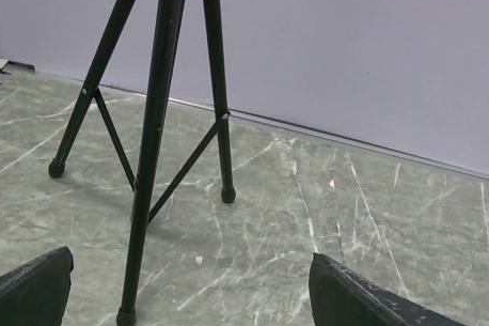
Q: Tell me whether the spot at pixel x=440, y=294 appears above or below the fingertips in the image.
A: Below.
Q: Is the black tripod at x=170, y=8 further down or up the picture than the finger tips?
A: Up.
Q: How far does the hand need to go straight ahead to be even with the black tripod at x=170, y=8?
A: Roughly 19 centimeters.
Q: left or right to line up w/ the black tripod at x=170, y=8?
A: Left.
